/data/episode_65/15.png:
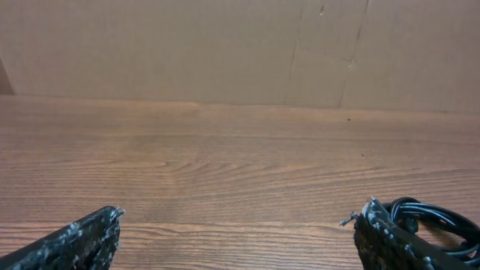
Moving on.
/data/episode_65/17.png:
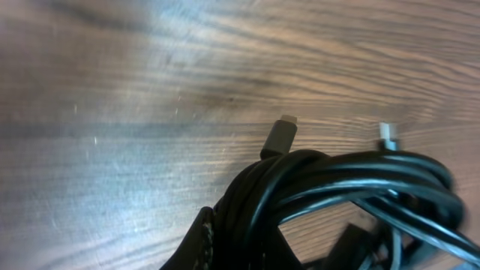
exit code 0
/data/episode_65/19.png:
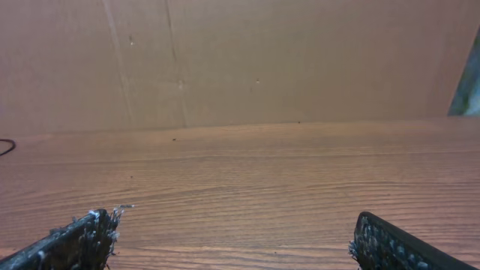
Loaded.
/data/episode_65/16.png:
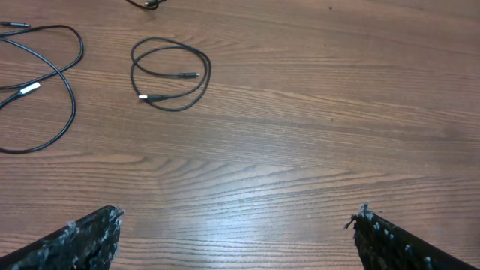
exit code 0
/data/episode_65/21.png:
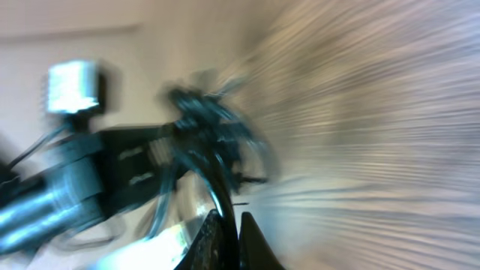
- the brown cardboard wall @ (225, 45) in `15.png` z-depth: 55.6 cm.
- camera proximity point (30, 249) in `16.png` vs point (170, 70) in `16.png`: Point (30, 249) in `16.png`.
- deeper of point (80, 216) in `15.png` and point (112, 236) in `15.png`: Point (80, 216) in `15.png`.
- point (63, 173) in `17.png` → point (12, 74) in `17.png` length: 6.3 cm.
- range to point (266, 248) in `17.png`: 6.4 cm.
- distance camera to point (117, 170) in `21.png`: 18.3 cm.
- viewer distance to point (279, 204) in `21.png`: 35.1 cm.
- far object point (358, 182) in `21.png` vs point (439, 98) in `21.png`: Point (358, 182) in `21.png`.
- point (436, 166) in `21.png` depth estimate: 15.1 cm.
